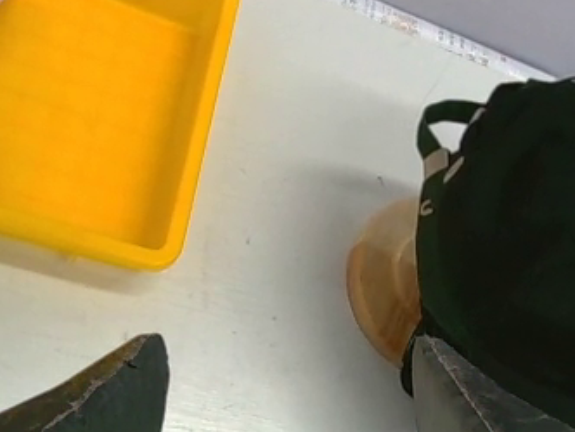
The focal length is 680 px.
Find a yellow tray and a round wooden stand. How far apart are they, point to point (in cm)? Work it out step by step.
Yellow tray: at (77, 99), depth ≈ 51.0 cm
Round wooden stand: at (381, 273), depth ≈ 55.5 cm
Gap in the image plane ≈ 26.7 cm
Depth gap = 55.5 - 51.0 = 4.5 cm
Straight-line distance = √(gap in the image plane² + depth gap²) = √(26.7² + 4.5²) = 27.1 cm
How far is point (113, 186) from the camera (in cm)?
50.0
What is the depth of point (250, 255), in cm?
53.0
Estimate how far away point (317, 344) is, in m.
0.53
